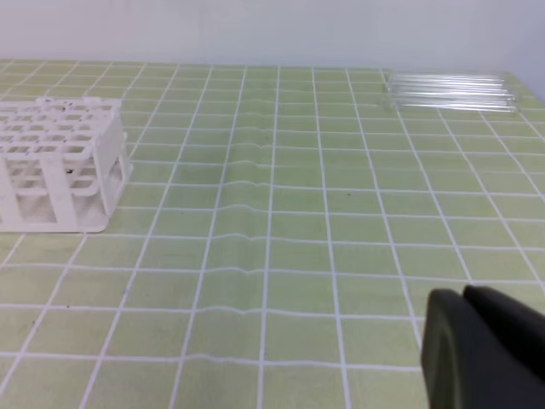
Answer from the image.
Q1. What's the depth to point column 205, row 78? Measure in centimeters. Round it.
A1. Estimated at 69 centimeters.

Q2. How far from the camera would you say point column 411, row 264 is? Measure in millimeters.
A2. Approximately 374 millimeters.

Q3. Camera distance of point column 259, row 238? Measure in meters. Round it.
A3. It's about 0.40 meters away.

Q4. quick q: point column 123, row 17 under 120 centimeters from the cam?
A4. yes

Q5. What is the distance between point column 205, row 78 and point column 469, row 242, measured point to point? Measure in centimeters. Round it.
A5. About 43 centimeters.

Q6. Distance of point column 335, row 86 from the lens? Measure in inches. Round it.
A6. That's 26 inches.

